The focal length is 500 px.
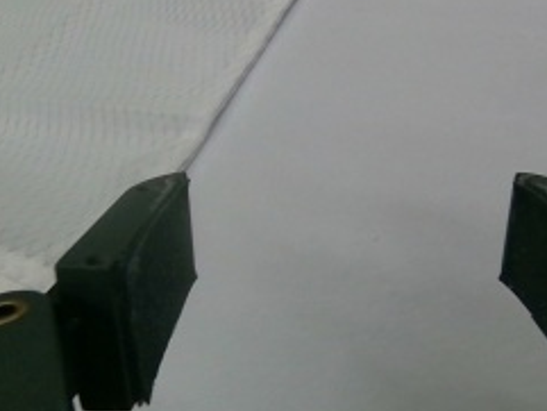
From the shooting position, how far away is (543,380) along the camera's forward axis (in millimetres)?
125

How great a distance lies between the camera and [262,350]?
0.500 feet

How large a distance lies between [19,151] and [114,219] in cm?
19.9

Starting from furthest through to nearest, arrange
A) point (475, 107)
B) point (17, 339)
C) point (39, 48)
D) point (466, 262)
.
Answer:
point (39, 48)
point (475, 107)
point (466, 262)
point (17, 339)

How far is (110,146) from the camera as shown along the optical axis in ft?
0.782

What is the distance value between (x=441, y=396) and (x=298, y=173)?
101mm

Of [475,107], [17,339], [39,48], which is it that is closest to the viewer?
[17,339]

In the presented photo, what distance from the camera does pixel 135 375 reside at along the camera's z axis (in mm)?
74

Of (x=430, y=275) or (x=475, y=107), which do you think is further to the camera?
(x=475, y=107)

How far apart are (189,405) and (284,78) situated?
15.8 cm

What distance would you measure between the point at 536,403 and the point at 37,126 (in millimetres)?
254

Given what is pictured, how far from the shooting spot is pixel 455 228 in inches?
6.42

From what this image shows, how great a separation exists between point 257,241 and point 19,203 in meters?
0.114

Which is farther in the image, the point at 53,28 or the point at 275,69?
the point at 53,28

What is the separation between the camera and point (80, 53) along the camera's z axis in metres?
0.310

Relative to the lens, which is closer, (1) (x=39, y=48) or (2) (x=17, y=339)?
(2) (x=17, y=339)

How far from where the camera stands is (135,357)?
7.3cm

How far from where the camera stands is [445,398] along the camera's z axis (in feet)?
0.423

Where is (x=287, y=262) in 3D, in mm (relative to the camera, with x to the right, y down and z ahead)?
(5, 20, 172)

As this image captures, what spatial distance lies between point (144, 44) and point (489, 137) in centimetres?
20.9

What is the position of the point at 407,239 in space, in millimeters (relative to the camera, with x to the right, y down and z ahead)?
(46, 12, 165)

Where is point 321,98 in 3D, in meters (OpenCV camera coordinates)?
(0.023, -0.050, 0.227)

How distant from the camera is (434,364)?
0.135 meters
